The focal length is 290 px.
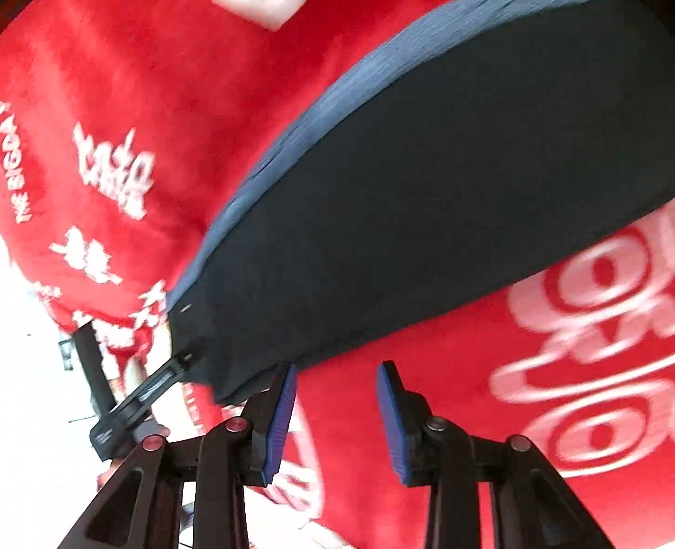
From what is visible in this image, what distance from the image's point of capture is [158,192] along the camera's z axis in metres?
0.32

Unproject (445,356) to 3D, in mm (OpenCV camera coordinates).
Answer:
(57, 42, 138)

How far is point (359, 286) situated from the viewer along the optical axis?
0.17m

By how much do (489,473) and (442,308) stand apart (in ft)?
0.29

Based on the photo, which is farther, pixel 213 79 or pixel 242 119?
pixel 242 119

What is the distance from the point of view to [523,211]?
0.11 metres

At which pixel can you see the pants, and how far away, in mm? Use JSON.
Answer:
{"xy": [435, 190], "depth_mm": 139}

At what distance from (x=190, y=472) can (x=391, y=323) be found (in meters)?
0.13

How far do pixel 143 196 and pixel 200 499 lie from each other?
39.5cm

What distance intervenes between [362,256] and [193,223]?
1.173 ft

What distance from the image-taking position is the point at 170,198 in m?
0.34

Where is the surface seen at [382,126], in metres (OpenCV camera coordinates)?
(0.028, -0.094, 0.162)

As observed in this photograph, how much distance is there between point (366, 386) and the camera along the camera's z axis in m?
0.17

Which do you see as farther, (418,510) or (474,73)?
(418,510)

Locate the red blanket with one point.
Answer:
[111,98]

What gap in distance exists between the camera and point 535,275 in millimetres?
107

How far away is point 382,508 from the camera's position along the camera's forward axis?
16.4 cm

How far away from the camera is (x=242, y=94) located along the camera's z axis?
0.23m

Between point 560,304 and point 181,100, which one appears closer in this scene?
point 560,304
